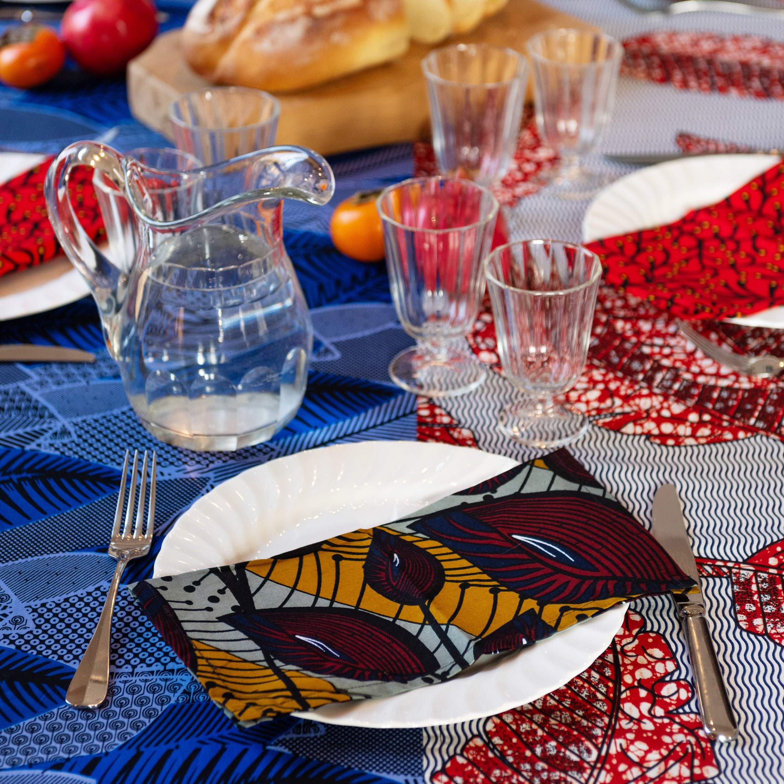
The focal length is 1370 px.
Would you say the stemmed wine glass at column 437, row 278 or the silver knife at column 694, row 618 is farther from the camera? The stemmed wine glass
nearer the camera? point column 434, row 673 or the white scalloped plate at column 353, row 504 Point column 434, row 673
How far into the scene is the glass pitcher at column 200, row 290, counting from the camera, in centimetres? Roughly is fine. Around 80cm
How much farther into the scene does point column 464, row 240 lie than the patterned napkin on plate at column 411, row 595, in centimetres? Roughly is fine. Around 15cm
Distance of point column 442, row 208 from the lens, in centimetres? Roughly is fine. Around 94cm
